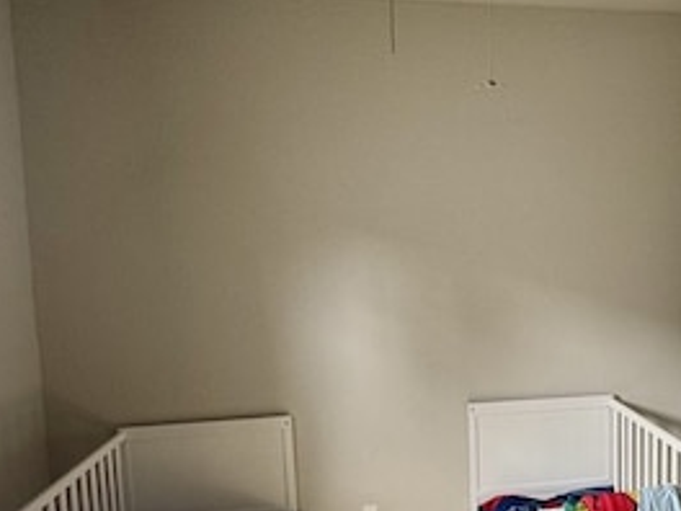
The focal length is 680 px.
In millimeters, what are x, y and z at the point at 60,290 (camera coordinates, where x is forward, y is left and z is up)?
(3079, 1090, -163)

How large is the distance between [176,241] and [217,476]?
102cm

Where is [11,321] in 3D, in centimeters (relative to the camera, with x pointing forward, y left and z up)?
(288, 119, -27)

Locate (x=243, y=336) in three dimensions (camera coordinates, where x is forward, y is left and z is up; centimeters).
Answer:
(307, 38, -37)

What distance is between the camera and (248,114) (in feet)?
10.00

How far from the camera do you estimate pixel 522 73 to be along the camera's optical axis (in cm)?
299

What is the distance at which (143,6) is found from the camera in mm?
3053

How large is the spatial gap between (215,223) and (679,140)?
2139 millimetres

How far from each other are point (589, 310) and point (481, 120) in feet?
3.33

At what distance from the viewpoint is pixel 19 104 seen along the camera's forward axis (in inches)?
120

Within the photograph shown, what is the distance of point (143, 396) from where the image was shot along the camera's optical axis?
10.1 ft

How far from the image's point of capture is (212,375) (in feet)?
10.1

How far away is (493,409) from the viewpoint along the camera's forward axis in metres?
2.98

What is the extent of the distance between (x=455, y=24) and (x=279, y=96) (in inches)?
32.4

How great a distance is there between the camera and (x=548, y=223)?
3.01 m

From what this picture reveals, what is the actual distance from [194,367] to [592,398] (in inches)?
70.4

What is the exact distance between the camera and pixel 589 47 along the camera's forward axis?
299cm

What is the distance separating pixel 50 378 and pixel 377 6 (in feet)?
6.81
